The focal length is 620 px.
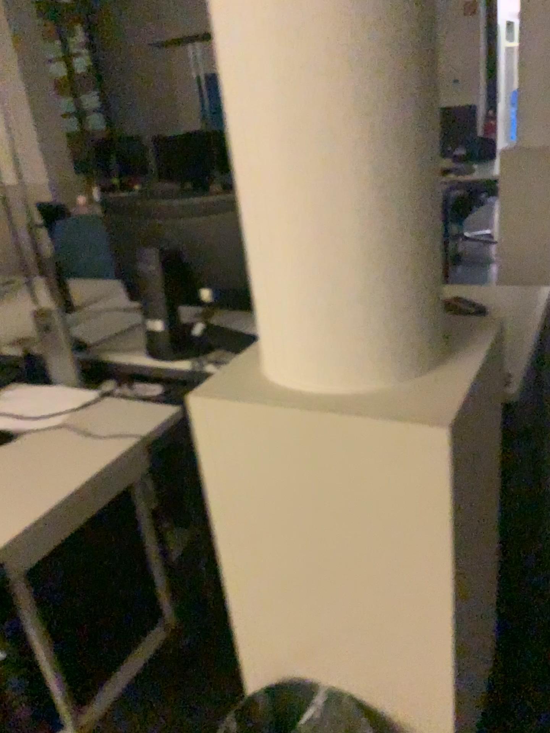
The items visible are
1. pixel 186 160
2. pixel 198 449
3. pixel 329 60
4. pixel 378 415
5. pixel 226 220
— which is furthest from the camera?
pixel 186 160

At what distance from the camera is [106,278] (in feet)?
9.49

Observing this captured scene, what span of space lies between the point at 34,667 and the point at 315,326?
96 cm

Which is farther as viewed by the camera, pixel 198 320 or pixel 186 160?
pixel 186 160

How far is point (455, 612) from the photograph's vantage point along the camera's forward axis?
3.57 feet

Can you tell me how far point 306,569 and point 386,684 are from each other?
11.0 inches

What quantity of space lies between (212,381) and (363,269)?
38 cm

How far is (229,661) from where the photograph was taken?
1717 mm

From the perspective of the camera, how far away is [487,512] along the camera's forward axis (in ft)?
4.41

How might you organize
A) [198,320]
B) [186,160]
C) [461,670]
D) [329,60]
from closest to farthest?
[329,60] < [461,670] < [198,320] < [186,160]

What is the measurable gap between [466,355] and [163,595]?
1.04 m

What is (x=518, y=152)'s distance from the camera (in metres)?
3.64

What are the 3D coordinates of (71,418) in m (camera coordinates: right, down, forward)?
(-0.53, 0.16, 1.62)

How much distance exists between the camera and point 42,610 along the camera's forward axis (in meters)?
1.32

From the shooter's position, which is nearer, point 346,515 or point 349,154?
point 349,154

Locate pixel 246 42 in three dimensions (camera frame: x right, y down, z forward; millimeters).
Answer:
(-38, -444, 868)

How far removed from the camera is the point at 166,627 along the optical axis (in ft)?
5.39

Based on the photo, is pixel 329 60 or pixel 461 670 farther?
pixel 461 670

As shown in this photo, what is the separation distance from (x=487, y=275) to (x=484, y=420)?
118 inches

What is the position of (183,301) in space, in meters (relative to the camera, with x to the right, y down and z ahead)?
(-0.28, -0.18, 1.94)

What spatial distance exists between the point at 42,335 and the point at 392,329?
164 centimetres

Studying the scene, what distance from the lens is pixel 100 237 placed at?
113 inches

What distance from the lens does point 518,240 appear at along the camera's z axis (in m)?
3.74
